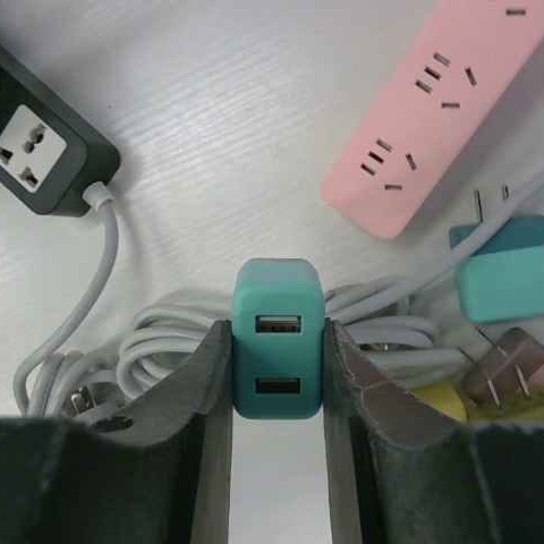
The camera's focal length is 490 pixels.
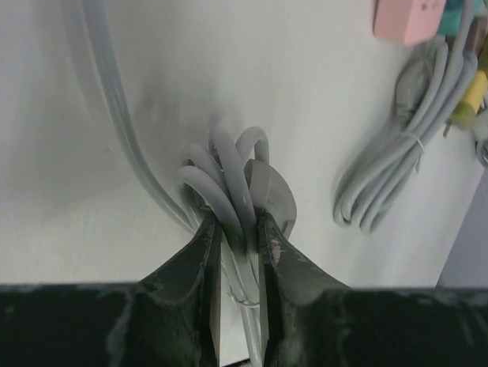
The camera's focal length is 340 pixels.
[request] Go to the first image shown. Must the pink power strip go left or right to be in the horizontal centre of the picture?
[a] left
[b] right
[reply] a
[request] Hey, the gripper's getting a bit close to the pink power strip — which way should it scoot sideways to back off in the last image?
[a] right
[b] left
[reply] b
